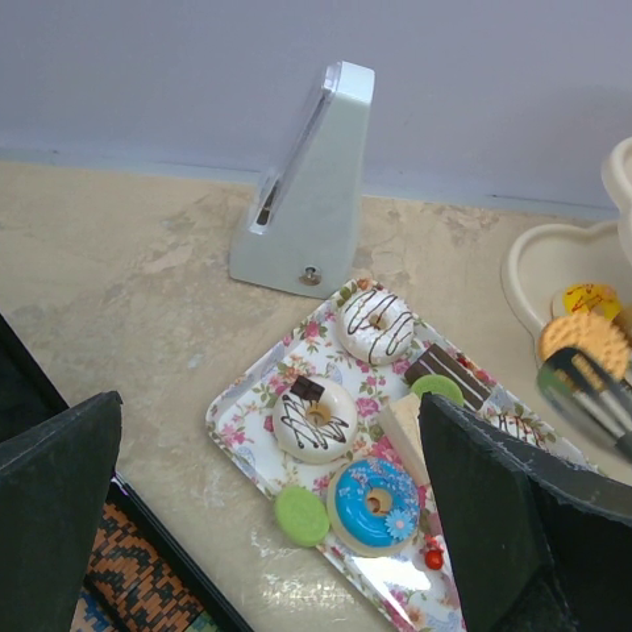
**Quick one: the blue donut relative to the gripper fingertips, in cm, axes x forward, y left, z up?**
(20.8, -6.2, -12.2)

